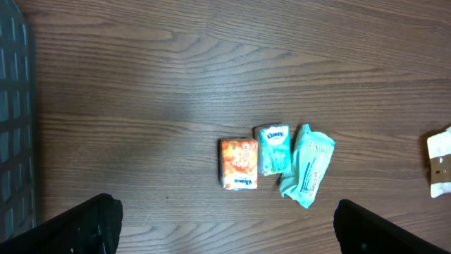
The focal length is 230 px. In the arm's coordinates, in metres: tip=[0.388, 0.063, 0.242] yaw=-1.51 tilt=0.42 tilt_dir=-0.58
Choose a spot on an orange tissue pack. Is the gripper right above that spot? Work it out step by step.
Orange tissue pack: at (238, 150)
Going straight down, the gripper lands at: (182, 129)
Gap right in the picture ≈ 0.076 m
Gap up in the picture ≈ -0.028 m
Picture right, in the arm's axes = (cos(yaw), sin(yaw)) = (cos(-1.51), sin(-1.51)) = (0.061, -0.998)
Picture up, in the arm's axes = (-sin(yaw), cos(yaw)) = (0.998, 0.061)
Move = gap right · picture right + gap up · picture up = 0.076 · (0.061, -0.998) + (-0.028) · (0.998, 0.061) = (-0.023, -0.078) m
Goal = tip + move = (0.388, 0.063) + (-0.023, -0.078) = (0.365, -0.015) m
Distance to move = √((-0.023)² + (-0.078)²) = 0.081 m
Lined up (within 0.02 m)? 0.081 ≥ 0.02, so no
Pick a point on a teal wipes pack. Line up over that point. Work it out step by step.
Teal wipes pack: at (313, 147)
Going straight down, the gripper lands at: (182, 129)
Gap right in the picture ≈ 0.207 m
Gap up in the picture ≈ -0.031 m
Picture right, in the arm's axes = (cos(yaw), sin(yaw)) = (cos(-1.51), sin(-1.51)) = (0.061, -0.998)
Picture up, in the arm's axes = (-sin(yaw), cos(yaw)) = (0.998, 0.061)
Move = gap right · picture right + gap up · picture up = 0.207 · (0.061, -0.998) + (-0.031) · (0.998, 0.061) = (-0.018, -0.208) m
Goal = tip + move = (0.388, 0.063) + (-0.018, -0.208) = (0.370, -0.145) m
Distance to move = √((-0.018)² + (-0.208)²) = 0.209 m
Lined up before the move (within 0.02 m)? 0.209 ≥ 0.02, so no
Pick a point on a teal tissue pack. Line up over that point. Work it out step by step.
Teal tissue pack: at (271, 135)
Going straight down, the gripper lands at: (182, 129)
Gap right in the picture ≈ 0.128 m
Gap up in the picture ≈ -0.008 m
Picture right, in the arm's axes = (cos(yaw), sin(yaw)) = (cos(-1.51), sin(-1.51)) = (0.061, -0.998)
Picture up, in the arm's axes = (-sin(yaw), cos(yaw)) = (0.998, 0.061)
Move = gap right · picture right + gap up · picture up = 0.128 · (0.061, -0.998) + (-0.008) · (0.998, 0.061) = (0.000, -0.128) m
Goal = tip + move = (0.388, 0.063) + (0.000, -0.128) = (0.388, -0.065) m
Distance to move = √(0.000² + (-0.128)²) = 0.128 m
Lined up before the move (within 0.02 m)? 0.128 ≥ 0.02, so no
